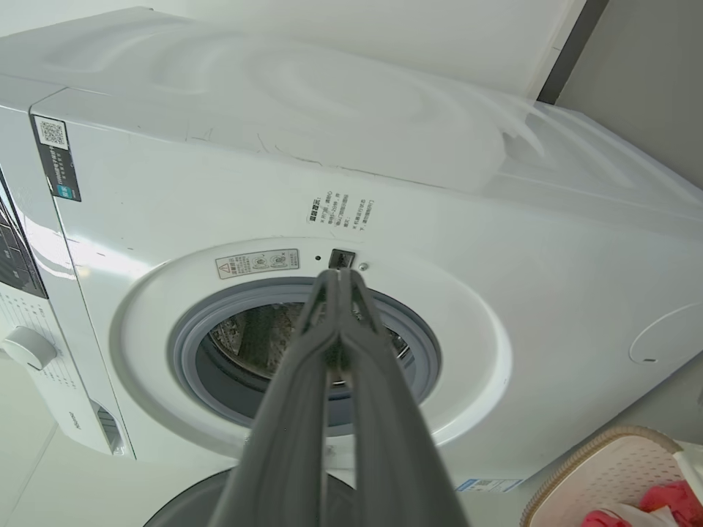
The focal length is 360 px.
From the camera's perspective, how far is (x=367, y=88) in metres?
0.49

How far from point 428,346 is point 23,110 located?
1.409 feet

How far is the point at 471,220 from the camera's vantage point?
0.30m

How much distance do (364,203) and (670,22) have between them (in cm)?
66.7

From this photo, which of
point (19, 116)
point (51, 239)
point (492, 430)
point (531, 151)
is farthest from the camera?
point (492, 430)

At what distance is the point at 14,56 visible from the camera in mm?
280

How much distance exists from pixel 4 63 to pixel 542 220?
1.515 feet

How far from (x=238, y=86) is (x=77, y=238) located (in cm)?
21.0

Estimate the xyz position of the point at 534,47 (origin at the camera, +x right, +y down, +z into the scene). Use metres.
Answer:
(0.386, -0.457, 0.762)

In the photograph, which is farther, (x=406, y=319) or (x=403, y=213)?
(x=406, y=319)

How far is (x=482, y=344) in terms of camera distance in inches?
17.41

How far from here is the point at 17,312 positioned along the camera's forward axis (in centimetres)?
37.4

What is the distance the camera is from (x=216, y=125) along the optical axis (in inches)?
10.70

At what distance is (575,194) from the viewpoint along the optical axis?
0.34 metres

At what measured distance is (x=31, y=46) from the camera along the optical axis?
30.7 centimetres

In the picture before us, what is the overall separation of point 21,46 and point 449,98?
52.6 cm

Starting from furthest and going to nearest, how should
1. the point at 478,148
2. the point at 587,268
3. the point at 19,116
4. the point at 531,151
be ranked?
the point at 531,151
the point at 478,148
the point at 587,268
the point at 19,116

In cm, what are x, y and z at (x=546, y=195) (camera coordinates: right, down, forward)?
(16.8, -6.0, 31.8)

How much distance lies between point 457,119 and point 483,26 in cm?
43.0

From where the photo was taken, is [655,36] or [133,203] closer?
[133,203]

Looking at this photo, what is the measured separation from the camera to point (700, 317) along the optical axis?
0.40 m

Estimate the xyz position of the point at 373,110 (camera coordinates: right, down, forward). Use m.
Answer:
(0.024, -0.172, 0.405)

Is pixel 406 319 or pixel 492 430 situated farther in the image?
pixel 492 430
